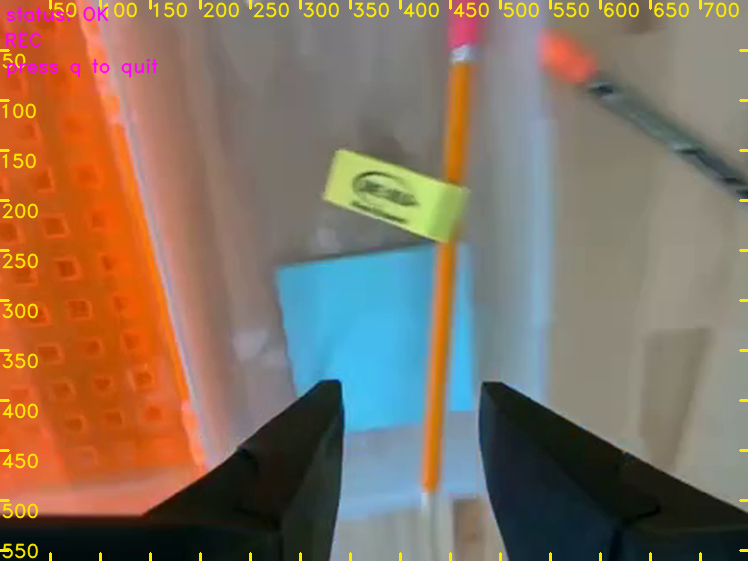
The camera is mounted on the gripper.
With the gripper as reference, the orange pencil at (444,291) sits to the right.
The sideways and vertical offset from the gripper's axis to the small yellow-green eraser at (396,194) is 0 in left and 1 in up.
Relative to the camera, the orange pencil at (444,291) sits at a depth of 9 in.
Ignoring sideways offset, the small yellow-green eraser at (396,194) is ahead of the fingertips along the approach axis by 4 in.
